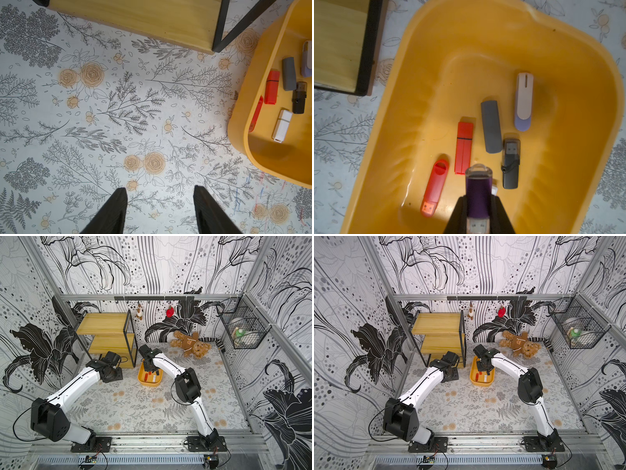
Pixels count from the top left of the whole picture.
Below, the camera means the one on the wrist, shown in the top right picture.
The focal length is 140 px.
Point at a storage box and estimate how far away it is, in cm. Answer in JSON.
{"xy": [600, 90], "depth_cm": 10.9}
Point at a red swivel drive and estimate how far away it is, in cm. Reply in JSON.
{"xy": [434, 190], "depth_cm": 16.0}
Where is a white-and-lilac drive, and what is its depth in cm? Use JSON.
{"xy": [523, 100], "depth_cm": 15.1}
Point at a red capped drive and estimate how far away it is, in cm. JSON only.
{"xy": [463, 148], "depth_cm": 15.7}
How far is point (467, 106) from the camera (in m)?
0.161
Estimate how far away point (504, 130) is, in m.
0.163
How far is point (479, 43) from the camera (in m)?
0.141
